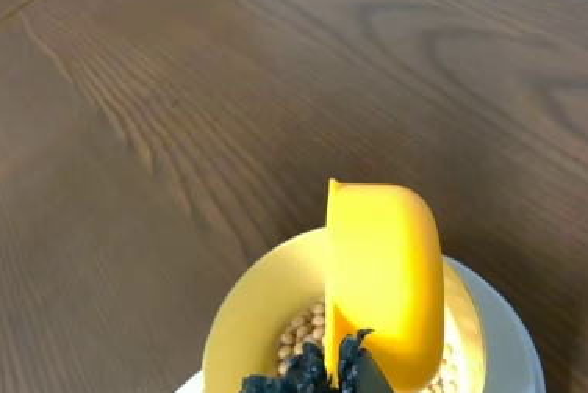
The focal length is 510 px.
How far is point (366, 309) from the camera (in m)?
0.121
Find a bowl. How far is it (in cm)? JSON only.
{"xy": [282, 284], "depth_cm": 25.2}
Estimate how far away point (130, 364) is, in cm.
33.1
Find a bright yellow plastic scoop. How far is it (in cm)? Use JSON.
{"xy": [382, 270], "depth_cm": 12.5}
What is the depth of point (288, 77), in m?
0.458
